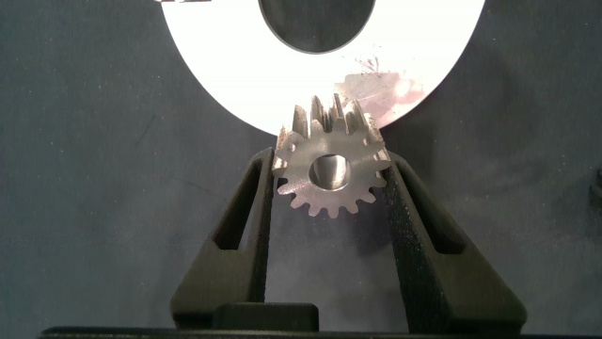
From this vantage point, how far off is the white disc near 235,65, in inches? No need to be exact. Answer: ~6 in
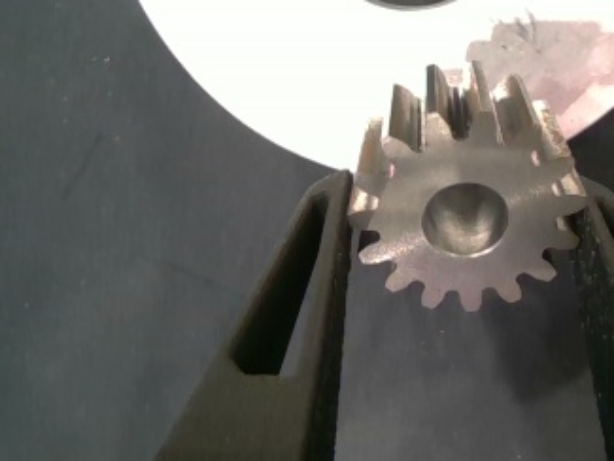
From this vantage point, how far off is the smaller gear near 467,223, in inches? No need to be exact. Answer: ~5 in
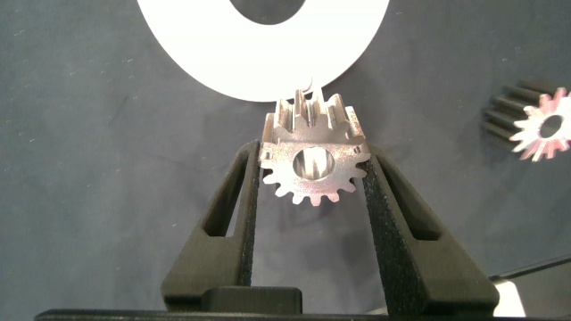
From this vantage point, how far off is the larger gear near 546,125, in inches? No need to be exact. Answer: ~7 in
